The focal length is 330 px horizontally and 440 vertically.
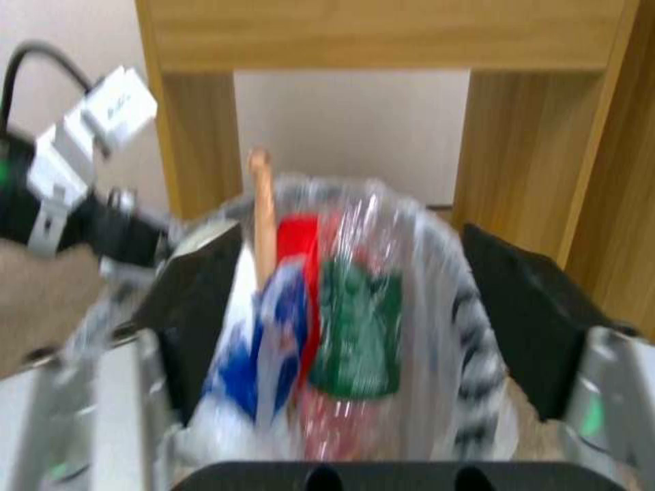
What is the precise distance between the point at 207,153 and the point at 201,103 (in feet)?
0.194

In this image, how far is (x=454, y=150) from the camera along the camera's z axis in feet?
3.120

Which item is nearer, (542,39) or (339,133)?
(542,39)

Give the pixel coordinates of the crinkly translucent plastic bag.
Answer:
(470, 320)

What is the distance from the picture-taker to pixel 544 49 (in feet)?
1.283

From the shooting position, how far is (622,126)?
49.9cm

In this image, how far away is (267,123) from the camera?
893mm

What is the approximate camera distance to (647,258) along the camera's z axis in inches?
18.41

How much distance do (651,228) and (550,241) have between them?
11.9cm

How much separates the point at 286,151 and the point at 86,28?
1.795 feet

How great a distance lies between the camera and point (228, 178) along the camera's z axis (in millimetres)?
645

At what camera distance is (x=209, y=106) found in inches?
21.18

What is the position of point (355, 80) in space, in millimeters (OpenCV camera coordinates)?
(74, -317, 880)

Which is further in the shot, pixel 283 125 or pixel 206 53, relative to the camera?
pixel 283 125

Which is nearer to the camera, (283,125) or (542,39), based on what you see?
(542,39)

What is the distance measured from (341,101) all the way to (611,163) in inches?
23.01

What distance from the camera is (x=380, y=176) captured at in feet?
3.160

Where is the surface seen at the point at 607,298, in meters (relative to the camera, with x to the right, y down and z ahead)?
(0.460, 0.074, 0.535)

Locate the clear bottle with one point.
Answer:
(358,335)
